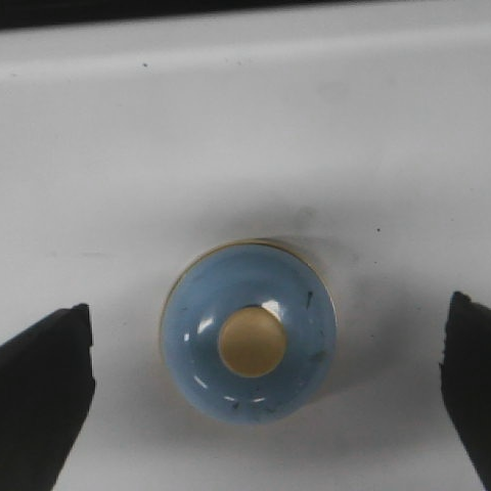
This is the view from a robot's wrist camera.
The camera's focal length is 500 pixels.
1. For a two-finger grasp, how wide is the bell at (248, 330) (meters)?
Somewhere near 0.056m.
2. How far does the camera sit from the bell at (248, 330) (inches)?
Roughly 6.0in from the viewpoint.
